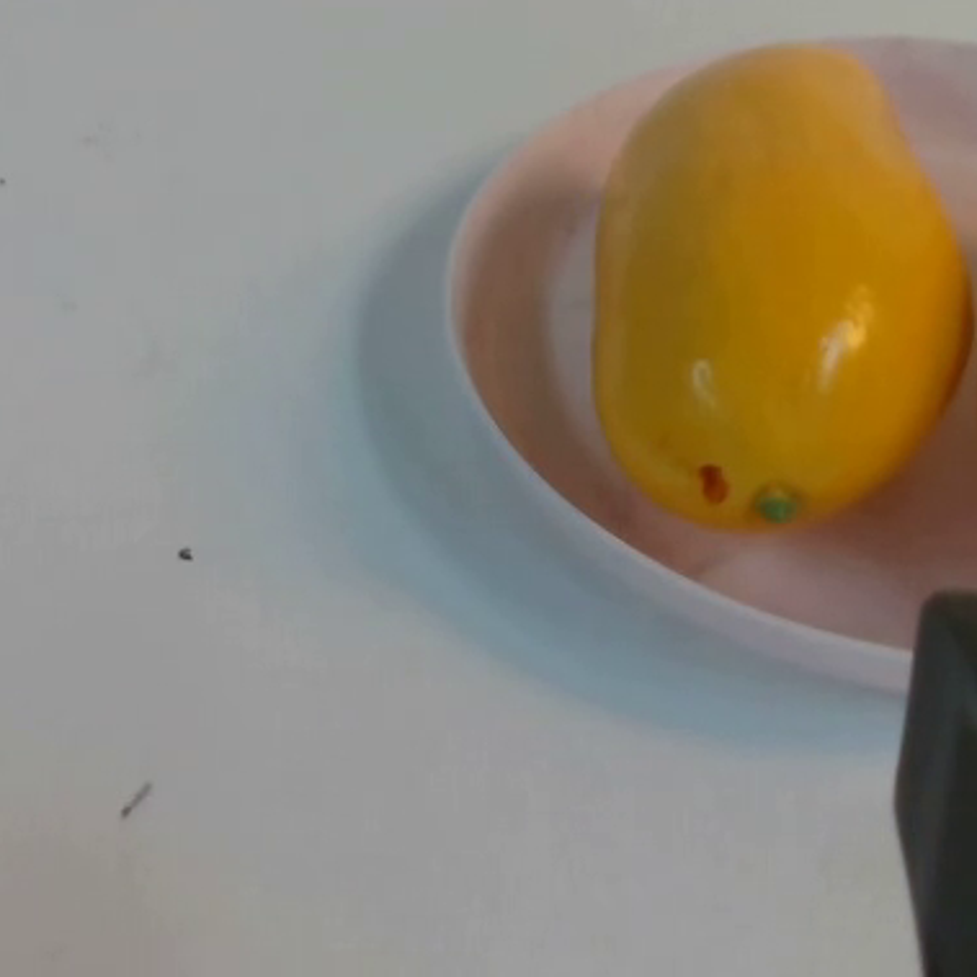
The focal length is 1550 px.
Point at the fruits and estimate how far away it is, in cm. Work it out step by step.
Location: (779, 284)
Endpoints: (594, 288), (970, 288)
Apparent size = 970 - 594 = 376 px
True size ≈ 6.2 cm
Distance = focal length * true size / apparent size = 1550 * 6.2 / 376 = 25.6 cm
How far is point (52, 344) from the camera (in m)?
0.334
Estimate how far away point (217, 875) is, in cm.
23.9
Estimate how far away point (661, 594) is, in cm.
25.7
